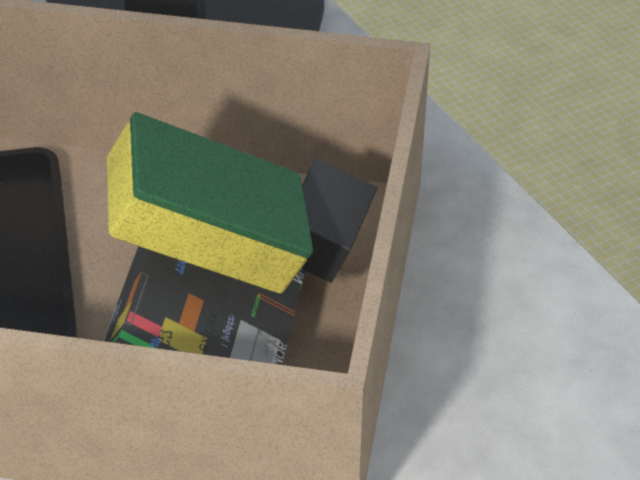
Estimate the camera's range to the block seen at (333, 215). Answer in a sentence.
The image puts the block seen at (333, 215) at a depth of 92.3 centimetres.
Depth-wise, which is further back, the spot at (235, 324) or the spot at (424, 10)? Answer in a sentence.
Comparing the spot at (235, 324) with the spot at (424, 10), the object at greater depth is the spot at (424, 10).
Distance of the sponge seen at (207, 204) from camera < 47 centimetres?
no
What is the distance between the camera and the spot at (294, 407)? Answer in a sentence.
The spot at (294, 407) appears at a camera distance of 79.5 centimetres.
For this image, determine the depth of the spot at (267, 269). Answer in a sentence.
The spot at (267, 269) appears at a camera distance of 86.7 centimetres.
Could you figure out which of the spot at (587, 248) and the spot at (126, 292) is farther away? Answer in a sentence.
In this photo, of the spot at (587, 248) and the spot at (126, 292), the more distant one is the spot at (587, 248).
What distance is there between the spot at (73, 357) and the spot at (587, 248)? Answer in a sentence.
A string stretched from the spot at (73, 357) to the spot at (587, 248) would measure 167.4 centimetres.
